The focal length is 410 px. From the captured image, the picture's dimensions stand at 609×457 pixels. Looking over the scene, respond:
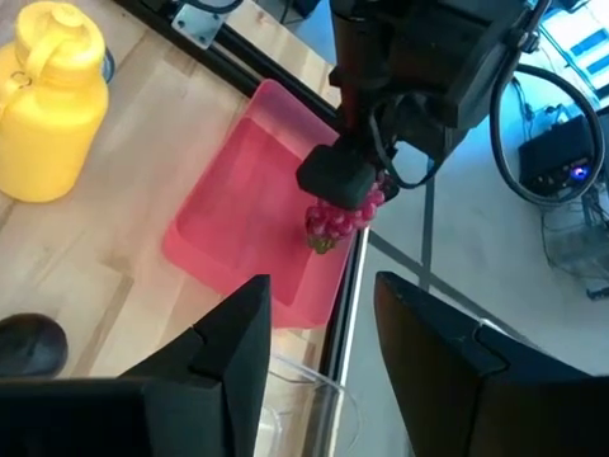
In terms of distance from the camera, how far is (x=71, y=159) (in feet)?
1.031

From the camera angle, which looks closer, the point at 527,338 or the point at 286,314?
the point at 286,314

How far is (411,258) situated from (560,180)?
74.23 inches

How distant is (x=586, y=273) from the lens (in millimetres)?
3226

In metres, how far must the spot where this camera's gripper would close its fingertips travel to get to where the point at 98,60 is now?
0.227

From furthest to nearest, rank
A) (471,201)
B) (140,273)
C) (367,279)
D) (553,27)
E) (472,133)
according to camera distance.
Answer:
(553,27), (472,133), (471,201), (367,279), (140,273)

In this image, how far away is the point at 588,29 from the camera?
4.036 meters

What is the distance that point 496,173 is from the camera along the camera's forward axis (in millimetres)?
3070

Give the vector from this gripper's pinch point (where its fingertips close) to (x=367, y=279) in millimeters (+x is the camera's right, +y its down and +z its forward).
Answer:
(265, 206, 1711)

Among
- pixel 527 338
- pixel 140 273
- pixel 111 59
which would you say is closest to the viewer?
pixel 140 273

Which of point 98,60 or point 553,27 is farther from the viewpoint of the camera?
point 553,27

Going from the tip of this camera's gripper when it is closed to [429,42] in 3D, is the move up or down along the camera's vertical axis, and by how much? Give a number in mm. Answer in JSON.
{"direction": "up", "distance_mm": 128}

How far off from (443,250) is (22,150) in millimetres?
2208

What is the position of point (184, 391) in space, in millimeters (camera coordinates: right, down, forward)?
(-13, 18, 46)

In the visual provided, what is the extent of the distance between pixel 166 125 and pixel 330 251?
0.798ft

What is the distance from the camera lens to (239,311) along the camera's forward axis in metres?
0.082

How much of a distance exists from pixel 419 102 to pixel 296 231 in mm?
252

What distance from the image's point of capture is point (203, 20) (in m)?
0.524

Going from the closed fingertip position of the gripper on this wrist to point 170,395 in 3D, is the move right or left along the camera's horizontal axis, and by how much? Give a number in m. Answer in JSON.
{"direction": "left", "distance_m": 0.021}

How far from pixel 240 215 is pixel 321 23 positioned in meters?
2.212

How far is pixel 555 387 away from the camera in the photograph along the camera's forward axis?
0.045 meters

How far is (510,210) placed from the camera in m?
2.972

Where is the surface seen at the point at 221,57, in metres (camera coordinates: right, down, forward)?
(-0.109, -0.224, 0.537)

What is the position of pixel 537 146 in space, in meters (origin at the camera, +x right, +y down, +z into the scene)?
(1.875, -0.660, 3.364)

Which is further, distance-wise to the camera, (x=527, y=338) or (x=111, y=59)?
(x=527, y=338)

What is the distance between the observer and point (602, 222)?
3.115 meters

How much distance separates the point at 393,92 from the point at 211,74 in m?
0.311
